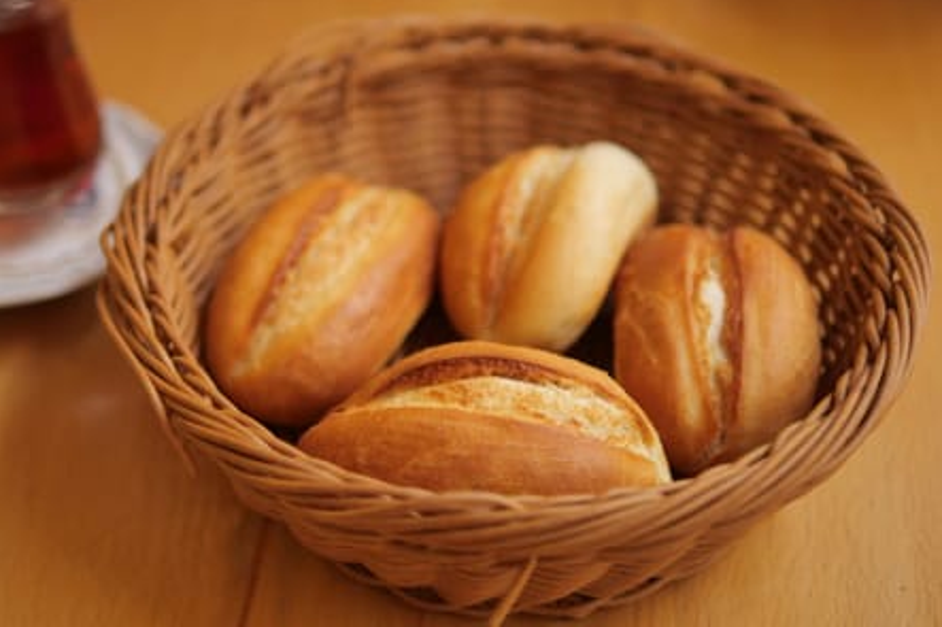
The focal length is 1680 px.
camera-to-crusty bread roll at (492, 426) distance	477 millimeters
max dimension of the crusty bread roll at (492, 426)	101 millimeters
